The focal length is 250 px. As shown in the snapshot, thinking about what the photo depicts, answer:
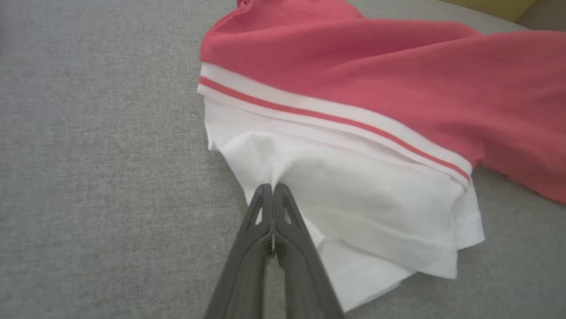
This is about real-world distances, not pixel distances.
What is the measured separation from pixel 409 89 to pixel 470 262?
11.0 centimetres

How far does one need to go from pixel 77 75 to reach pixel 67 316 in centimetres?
12.6

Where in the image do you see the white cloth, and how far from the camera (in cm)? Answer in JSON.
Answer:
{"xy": [355, 199], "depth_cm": 12.1}

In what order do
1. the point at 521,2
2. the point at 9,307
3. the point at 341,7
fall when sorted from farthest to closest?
the point at 521,2
the point at 341,7
the point at 9,307

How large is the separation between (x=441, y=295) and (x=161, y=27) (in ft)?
0.81

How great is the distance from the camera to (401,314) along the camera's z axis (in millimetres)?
124

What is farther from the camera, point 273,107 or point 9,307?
point 273,107

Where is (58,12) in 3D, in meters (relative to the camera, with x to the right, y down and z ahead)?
(-0.156, -0.103, 0.165)

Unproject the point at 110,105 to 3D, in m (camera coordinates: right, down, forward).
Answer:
(-0.095, -0.030, 0.134)

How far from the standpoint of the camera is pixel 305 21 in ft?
0.53

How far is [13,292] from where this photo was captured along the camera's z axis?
3.34 inches

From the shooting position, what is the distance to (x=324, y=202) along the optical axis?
12.0cm

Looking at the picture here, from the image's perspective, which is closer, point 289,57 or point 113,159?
point 113,159

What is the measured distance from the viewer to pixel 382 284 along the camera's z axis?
0.398ft

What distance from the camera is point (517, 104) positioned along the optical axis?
0.18 meters

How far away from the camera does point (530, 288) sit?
6.03 inches

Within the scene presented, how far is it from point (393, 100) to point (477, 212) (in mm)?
82

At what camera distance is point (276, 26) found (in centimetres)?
15.2
